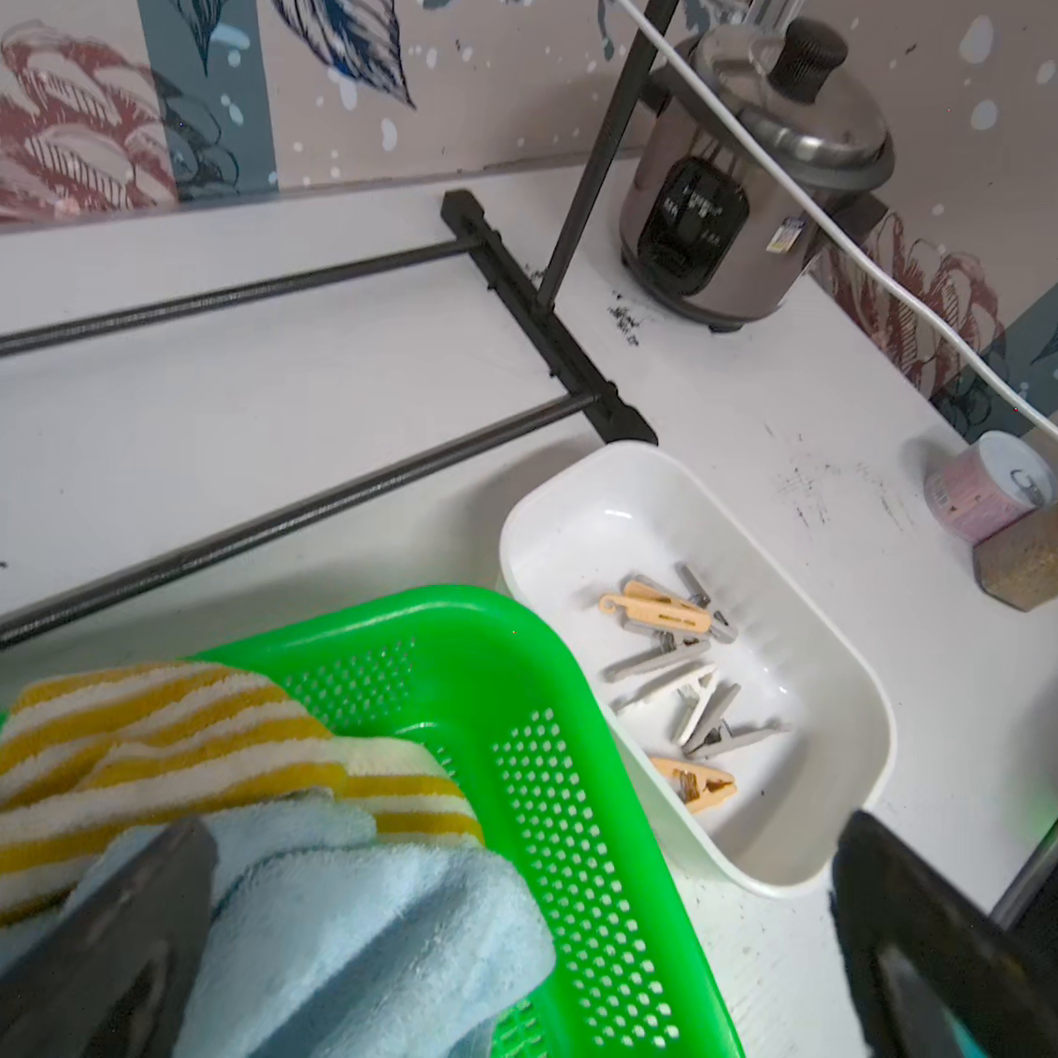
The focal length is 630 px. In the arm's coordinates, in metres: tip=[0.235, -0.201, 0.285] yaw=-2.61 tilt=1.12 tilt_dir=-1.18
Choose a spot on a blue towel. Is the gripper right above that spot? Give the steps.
Blue towel: pixel (354, 928)
Where the gripper would land: (402, 915)
Offset right in the picture ≈ -0.016 m
Offset up in the picture ≈ -0.004 m
Picture right, in the arm's axes = (cos(yaw), sin(yaw)) = (cos(-2.61), sin(-2.61)) = (-0.862, -0.507)
Picture up, in the arm's axes = (-sin(yaw), cos(yaw)) = (0.507, -0.862)
Move = offset right × picture right + offset up × picture up = -0.016 × (-0.862, -0.507) + (-0.004) × (0.507, -0.862) = (0.012, 0.012) m
New position = tip + move = (0.235, -0.201) + (0.012, 0.012) = (0.247, -0.189) m
Length of the move = √(0.012² + 0.012²) = 0.017 m
Lined up (within 0.02 m)? 0.017 < 0.02, so yes
